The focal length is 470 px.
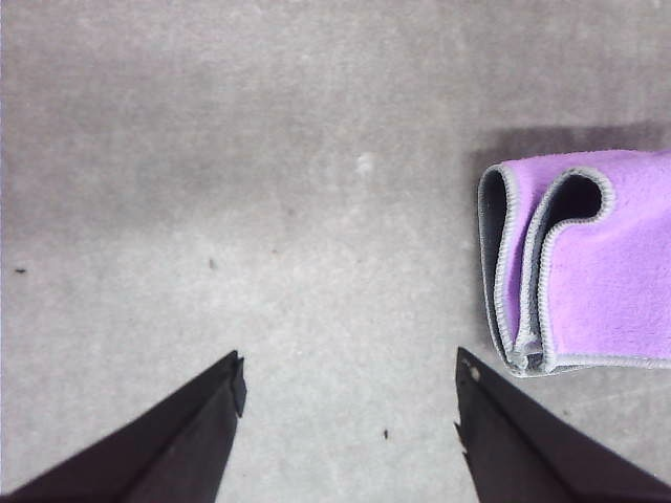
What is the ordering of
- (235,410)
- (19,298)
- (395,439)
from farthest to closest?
1. (395,439)
2. (19,298)
3. (235,410)

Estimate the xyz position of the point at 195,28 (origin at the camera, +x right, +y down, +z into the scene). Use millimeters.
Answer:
(-66, -96, 207)

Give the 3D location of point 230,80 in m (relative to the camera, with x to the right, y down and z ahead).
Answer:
(-0.053, -0.076, 0.213)

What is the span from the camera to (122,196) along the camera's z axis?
0.204 meters

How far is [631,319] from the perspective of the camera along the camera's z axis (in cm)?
27.1

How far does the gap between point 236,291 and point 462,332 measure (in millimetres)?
123

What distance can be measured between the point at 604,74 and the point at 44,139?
0.284 metres

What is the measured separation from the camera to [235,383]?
11.3 centimetres

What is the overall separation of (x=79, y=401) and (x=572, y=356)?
0.784ft

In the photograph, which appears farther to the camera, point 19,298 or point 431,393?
point 431,393

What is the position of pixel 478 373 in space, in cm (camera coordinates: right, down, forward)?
(3.0, 2.9, 11.1)

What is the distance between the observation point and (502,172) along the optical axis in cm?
23.4

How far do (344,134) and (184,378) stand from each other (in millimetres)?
136

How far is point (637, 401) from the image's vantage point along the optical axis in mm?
302

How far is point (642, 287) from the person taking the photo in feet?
0.886

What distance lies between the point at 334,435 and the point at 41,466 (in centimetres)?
12.9

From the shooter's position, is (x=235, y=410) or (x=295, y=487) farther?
(x=295, y=487)

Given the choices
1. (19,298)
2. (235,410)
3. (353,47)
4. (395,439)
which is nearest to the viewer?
(235,410)

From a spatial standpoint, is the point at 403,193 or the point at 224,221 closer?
the point at 224,221

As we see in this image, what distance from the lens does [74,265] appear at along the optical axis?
7.88 inches

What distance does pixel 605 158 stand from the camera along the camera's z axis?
245 millimetres

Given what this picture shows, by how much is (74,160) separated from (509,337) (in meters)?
0.217

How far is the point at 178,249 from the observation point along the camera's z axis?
0.212 m
